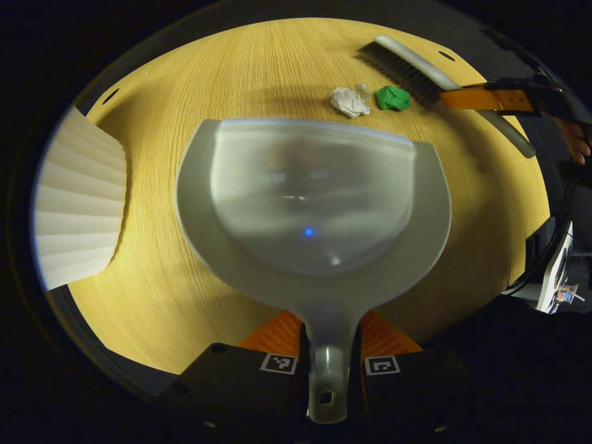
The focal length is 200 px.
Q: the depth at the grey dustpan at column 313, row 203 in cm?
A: 16.7 centimeters
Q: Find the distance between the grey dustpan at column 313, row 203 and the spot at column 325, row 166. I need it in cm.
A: 3.9 centimeters
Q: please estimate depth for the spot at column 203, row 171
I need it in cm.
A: 15.4 centimeters
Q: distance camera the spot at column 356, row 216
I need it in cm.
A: 16.5 centimeters
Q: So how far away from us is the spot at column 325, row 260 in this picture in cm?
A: 15.7 centimeters
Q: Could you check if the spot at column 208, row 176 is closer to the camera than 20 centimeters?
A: yes
